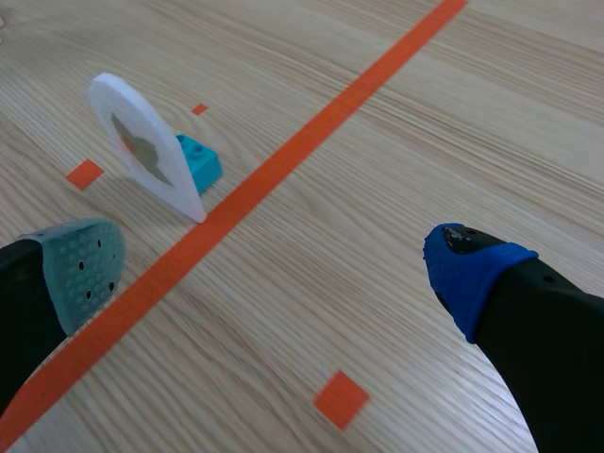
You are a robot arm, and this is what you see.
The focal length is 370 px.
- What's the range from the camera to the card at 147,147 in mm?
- 184 millimeters.
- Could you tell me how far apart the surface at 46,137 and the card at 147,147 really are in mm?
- 142 millimeters.
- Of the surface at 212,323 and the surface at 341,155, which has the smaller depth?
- The surface at 212,323.
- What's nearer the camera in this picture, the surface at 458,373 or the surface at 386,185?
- The surface at 458,373.
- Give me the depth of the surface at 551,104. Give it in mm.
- 253 millimeters.
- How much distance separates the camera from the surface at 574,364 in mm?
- 62 millimeters.
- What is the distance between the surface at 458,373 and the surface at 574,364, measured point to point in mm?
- 121 millimeters.
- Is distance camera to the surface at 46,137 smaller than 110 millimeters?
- No.
